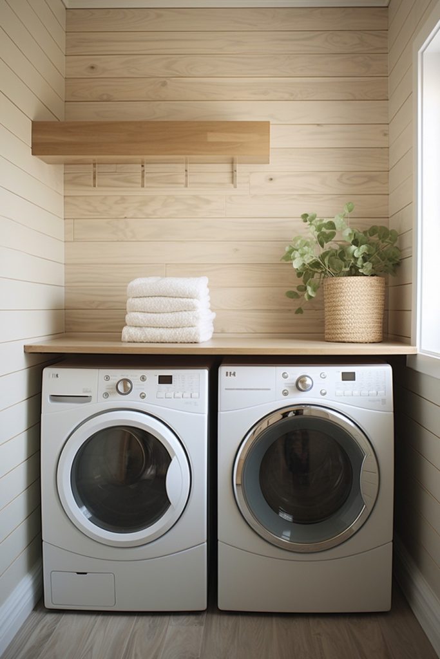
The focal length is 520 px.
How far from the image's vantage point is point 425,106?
6.00ft

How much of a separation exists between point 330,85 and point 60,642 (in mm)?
2362

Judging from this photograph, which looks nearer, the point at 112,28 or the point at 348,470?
the point at 348,470

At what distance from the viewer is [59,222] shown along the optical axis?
226 cm

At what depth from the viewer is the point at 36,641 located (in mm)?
1688

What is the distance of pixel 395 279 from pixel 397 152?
52 cm

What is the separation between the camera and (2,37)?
165 cm

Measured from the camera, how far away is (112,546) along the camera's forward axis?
1804mm

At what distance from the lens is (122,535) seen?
1794mm

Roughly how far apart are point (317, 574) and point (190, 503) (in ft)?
1.65

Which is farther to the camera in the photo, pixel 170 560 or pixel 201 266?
pixel 201 266

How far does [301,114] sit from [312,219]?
57cm

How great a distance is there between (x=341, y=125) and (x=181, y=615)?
6.72 feet

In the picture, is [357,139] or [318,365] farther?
[357,139]

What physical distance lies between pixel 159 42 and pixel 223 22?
292 millimetres

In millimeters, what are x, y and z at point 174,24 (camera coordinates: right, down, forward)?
(-196, -1330, 2273)

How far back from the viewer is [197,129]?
6.61 feet

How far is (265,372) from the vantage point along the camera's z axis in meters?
1.80

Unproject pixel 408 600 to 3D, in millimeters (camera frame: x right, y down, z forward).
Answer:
(678, 973, 1877)

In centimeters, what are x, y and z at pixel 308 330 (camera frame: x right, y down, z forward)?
(39, 0, 230)

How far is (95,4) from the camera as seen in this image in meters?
2.25
